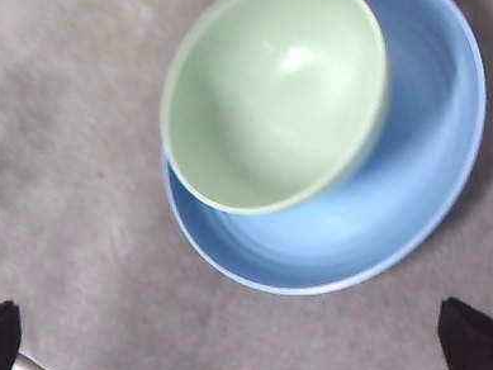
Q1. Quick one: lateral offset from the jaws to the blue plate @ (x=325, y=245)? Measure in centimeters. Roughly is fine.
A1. right by 5 centimeters

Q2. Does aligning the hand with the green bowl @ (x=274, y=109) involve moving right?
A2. yes

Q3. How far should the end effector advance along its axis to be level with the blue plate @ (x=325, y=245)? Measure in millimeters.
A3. roughly 187 millimeters

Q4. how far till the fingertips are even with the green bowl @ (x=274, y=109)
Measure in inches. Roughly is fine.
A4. roughly 10 inches

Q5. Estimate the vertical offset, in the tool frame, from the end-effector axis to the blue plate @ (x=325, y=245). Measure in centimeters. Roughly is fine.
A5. down by 8 centimeters

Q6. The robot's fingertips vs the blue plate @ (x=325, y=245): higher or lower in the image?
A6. lower

